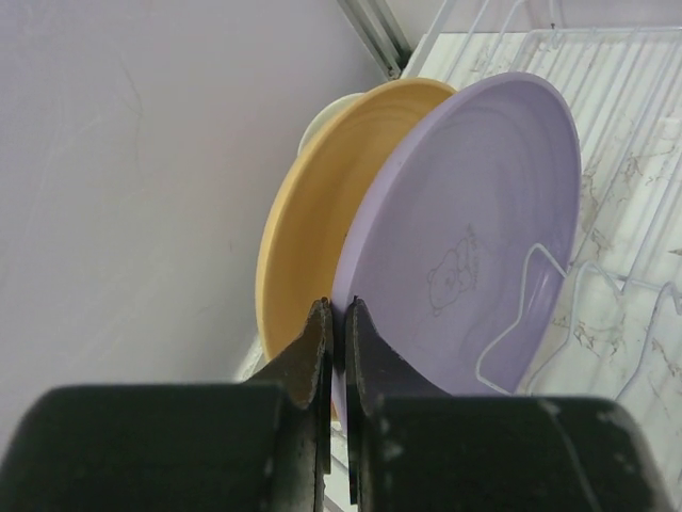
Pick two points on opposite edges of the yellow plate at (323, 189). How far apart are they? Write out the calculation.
Real size ≈ 13.1 cm
Edge pixels: (257, 317), (404, 78)
Size in the image = √((404 - 257)² + (317 - 78)²) = 281 px
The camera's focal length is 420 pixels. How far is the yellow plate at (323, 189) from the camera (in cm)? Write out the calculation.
Depth = focal length · real size / size in the image = 420 · 13.1 / 281 = 19.6 cm
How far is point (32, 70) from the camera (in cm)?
26.8
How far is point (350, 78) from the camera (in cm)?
46.6
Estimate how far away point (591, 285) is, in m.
0.284
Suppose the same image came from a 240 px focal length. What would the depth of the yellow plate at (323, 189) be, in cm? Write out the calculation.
Depth = focal length · real size / size in the image = 240 · 13.1 / 281 = 11.2 cm
